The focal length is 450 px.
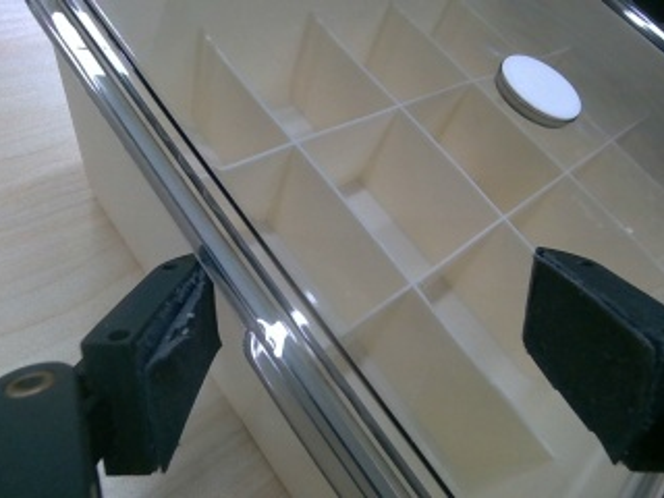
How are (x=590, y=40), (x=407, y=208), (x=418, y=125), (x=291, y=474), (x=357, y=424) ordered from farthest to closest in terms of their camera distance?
1. (x=590, y=40)
2. (x=407, y=208)
3. (x=418, y=125)
4. (x=291, y=474)
5. (x=357, y=424)

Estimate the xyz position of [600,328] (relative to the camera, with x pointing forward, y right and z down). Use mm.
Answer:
(75, 45, 13)

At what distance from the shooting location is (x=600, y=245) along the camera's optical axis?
0.209 metres

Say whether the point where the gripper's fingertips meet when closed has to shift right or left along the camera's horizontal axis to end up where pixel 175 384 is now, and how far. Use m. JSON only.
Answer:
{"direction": "left", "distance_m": 0.034}

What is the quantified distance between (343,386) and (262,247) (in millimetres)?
28

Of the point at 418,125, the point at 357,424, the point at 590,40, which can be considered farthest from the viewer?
the point at 590,40

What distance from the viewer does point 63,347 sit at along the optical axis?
0.145 metres

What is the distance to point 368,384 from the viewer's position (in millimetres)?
80

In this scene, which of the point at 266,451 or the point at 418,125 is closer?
the point at 266,451

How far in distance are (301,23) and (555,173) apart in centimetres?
13.6

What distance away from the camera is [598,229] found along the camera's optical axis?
20.7 centimetres

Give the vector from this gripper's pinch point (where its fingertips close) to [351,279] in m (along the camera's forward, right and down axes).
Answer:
(0.051, -0.001, 0.003)

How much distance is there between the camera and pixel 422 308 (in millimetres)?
143

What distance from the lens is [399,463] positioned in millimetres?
75

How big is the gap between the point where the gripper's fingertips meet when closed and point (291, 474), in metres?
0.064

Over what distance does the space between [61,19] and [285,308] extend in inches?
3.35

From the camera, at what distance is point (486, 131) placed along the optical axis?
22.7cm

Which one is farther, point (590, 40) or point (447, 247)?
point (590, 40)

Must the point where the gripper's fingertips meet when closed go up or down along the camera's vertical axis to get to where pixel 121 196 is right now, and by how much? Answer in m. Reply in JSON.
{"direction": "up", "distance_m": 0.024}

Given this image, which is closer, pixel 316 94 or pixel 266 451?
pixel 266 451

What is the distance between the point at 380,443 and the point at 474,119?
7.63 inches

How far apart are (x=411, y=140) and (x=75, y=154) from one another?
0.139 metres

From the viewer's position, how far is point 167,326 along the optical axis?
0.233ft

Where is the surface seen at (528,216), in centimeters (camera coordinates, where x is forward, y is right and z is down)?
(21.7, 9.4, -1.5)

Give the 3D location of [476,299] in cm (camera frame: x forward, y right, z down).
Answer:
(20.2, 6.4, 2.3)

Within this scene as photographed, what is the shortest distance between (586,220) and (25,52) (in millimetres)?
267

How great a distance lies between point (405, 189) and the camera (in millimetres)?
205
